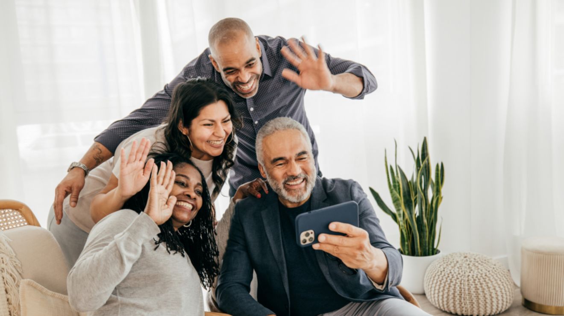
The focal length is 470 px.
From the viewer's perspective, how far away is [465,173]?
386 cm

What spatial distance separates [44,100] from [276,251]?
1.79 meters

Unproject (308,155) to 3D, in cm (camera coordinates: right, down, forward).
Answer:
(12, -1, 205)

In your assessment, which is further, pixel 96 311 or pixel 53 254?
pixel 53 254

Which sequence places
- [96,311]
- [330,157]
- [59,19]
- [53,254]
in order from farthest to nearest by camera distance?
[330,157]
[59,19]
[53,254]
[96,311]

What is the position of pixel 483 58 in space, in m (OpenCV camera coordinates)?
(1.61, -0.80, 3.76)

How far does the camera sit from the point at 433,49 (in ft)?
12.3

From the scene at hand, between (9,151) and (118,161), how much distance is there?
1.29 metres

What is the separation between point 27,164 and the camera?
2.84 meters

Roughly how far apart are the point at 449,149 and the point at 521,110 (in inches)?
24.2

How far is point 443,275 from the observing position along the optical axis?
3145 millimetres

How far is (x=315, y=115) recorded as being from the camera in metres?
3.63

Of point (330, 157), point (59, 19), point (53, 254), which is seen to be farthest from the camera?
point (330, 157)

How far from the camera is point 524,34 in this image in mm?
3588

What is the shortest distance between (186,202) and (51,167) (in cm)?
158

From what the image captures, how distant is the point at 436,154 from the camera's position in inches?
153

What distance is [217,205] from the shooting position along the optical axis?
10.8 feet

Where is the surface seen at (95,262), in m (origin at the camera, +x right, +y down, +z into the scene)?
(-0.55, 0.31, 1.40)

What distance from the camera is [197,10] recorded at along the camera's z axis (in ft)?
10.3

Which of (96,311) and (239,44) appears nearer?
(96,311)

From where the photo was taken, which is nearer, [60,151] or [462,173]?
[60,151]

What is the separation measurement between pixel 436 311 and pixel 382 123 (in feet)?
4.89

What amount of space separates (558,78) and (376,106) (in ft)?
4.53
